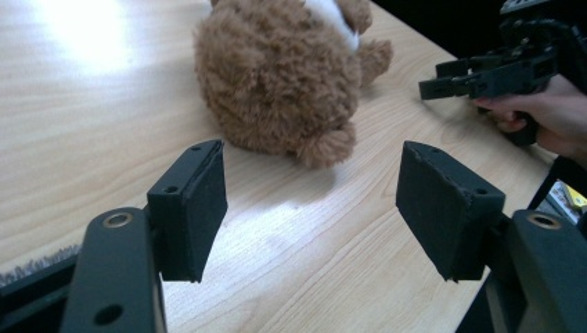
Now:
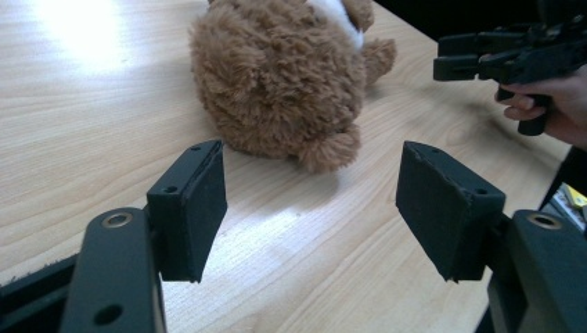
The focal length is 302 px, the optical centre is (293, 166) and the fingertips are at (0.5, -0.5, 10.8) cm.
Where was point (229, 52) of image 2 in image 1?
[231, 53]
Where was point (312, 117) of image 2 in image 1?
[309, 114]
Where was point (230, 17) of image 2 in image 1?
[232, 20]
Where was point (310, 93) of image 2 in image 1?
[307, 92]
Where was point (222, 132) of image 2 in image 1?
[223, 129]
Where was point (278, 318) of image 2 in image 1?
[276, 303]
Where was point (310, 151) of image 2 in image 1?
[308, 148]
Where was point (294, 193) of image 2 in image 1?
[292, 187]
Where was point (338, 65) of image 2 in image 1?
[334, 66]
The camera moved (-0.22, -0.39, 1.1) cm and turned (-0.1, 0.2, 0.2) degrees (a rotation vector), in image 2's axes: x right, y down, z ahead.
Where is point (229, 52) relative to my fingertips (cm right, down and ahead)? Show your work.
Match in image 1: (231, 53)
Lens distortion: small
With the camera's turn undone = (231, 53) rotated by (0.1, -0.2, -0.2) degrees = (229, 53)
Shift in y = 53 - 52 = 1 px, too small to triangulate
Depth by eye ~ 18.8 cm
Right of the camera = (x - centre x) * depth / focal length = (229 - 293) * 18.8 / 302 = -4.0 cm
Down from the camera = (y - centre y) * depth / focal length = (52 - 166) * 18.8 / 302 = -7.1 cm
Offset = (right, down, depth) - fingertips = (-4.0, -7.1, 18.8) - (0.5, -0.5, 10.8) = (-4.5, -6.6, 8.0) cm
Between the fingers? no
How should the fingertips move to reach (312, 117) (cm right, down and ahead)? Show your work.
Match in image 1: (309, 114)
Lens distortion: small
With the camera's turn undone = (309, 114) rotated by (0.1, -0.2, -0.2) degrees = (308, 113)
Shift in x = 308 - 312 = -4 px, too small to triangulate
Depth by eye ~ 21.2 cm
Right of the camera = (x - centre x) * depth / focal length = (312 - 293) * 21.2 / 302 = 1.3 cm
Down from the camera = (y - centre y) * depth / focal length = (117 - 166) * 21.2 / 302 = -3.4 cm
Offset = (right, down, depth) - fingertips = (1.3, -3.4, 21.2) - (0.5, -0.5, 10.8) = (0.8, -2.9, 10.4) cm
Between the fingers? no
